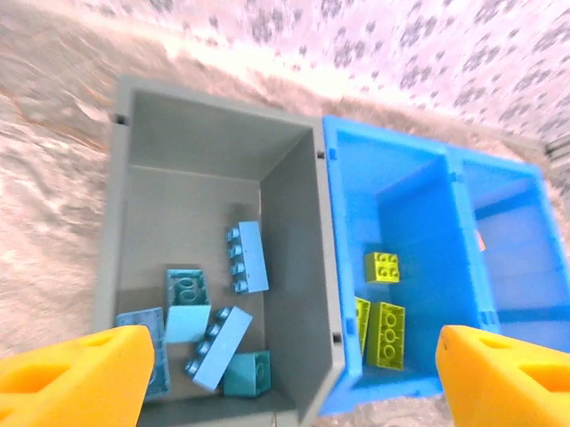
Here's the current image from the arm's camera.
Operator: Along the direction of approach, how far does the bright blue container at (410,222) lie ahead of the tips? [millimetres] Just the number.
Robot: 275
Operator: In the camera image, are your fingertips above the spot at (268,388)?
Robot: Yes
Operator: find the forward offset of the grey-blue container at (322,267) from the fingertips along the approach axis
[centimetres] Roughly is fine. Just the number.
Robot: 14
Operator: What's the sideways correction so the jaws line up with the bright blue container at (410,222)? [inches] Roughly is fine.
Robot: right by 5
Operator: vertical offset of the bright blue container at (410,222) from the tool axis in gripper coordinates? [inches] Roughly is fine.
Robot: down by 4
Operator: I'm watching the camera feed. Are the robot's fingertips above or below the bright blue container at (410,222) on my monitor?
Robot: Below
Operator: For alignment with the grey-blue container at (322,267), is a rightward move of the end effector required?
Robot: Yes
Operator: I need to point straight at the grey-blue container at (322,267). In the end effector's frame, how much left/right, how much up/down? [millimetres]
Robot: right by 21, down by 68
